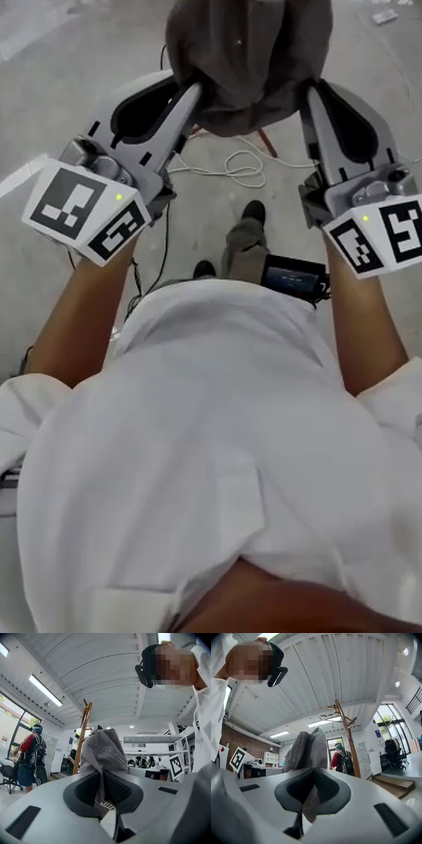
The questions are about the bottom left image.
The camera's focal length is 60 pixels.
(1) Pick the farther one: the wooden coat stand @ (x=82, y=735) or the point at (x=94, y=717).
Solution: the point at (x=94, y=717)
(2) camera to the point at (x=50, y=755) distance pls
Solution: roughly 6.9 ft
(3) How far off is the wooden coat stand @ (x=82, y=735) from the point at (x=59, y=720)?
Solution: roughly 11.3 ft
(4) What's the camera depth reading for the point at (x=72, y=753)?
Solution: roughly 11.3 ft
